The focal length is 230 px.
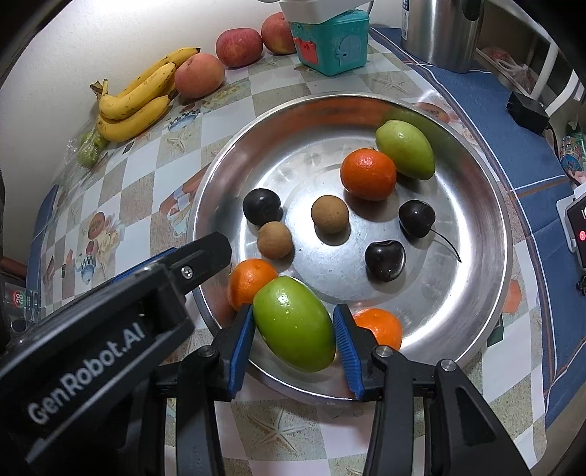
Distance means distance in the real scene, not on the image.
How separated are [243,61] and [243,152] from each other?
0.710 ft

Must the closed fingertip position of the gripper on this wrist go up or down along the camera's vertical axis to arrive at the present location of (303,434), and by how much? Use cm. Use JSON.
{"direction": "down", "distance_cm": 9.7}

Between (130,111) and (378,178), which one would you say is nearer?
(378,178)

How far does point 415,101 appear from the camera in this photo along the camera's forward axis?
0.579ft

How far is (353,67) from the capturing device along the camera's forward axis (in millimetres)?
201

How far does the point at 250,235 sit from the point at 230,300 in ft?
0.183

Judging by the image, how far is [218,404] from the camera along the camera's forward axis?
141mm

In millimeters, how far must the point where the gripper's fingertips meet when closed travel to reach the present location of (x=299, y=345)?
33

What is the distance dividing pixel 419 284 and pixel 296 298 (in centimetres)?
9.3

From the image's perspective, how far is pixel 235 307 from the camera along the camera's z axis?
0.440 feet

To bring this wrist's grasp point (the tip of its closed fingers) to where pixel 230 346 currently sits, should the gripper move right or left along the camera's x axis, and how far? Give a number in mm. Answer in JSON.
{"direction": "left", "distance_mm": 25}

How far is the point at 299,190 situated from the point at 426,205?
98mm

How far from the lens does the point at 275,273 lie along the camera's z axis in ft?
0.452

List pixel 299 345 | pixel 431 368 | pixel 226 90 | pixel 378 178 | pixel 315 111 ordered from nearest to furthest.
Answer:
pixel 431 368 < pixel 299 345 < pixel 378 178 < pixel 315 111 < pixel 226 90

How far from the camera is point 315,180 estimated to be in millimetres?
173

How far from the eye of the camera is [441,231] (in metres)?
0.142

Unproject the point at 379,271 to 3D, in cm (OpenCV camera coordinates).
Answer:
(5.3, 1.2, 13.0)

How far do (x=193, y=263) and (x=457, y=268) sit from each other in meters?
0.167

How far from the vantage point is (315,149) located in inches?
7.05

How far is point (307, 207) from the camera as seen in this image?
169 mm

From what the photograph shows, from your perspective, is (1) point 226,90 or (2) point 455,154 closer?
(2) point 455,154

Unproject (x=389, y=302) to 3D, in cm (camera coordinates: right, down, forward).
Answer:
(6.6, 3.4, 14.0)

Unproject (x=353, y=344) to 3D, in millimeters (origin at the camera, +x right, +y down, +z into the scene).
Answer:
(24, 35, 79)

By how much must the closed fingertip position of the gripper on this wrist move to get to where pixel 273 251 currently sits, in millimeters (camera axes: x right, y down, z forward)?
(-13, -37, 16)

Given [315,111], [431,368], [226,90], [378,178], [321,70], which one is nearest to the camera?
[431,368]

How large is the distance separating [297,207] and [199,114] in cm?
19.5

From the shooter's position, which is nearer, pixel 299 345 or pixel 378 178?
pixel 299 345
